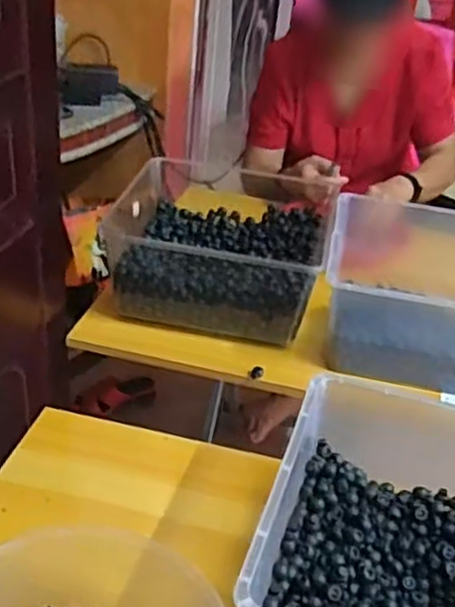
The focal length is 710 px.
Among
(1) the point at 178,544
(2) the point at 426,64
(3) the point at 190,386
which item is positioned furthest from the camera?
(3) the point at 190,386

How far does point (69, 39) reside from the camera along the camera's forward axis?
5.089 feet

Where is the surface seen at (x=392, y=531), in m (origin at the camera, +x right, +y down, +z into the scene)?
(0.156, 0.216, 0.656)

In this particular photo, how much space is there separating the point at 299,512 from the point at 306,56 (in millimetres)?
954

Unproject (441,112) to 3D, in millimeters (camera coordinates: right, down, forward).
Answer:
(387, -340, 1351)

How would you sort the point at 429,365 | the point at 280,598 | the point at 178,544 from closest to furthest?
the point at 280,598, the point at 178,544, the point at 429,365

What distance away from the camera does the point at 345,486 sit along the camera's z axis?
682mm

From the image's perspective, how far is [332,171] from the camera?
1235mm

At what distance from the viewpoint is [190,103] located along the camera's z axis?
5.683ft

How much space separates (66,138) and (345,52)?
522 mm

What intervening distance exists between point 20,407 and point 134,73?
2.988ft

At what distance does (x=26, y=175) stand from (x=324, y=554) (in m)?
0.514

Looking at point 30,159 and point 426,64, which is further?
point 426,64

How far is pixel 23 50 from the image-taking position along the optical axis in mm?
747

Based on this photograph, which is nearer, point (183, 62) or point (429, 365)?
point (429, 365)

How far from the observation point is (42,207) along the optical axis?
849mm

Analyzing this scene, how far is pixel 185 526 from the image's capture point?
68.9cm

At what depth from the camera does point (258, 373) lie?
898 mm

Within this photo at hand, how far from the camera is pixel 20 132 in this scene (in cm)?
77.4

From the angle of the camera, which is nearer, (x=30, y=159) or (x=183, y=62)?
(x=30, y=159)

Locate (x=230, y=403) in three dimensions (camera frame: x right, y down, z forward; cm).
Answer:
(0.6, 20.4, 142.8)

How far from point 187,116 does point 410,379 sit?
1039mm

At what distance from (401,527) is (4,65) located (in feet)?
1.930
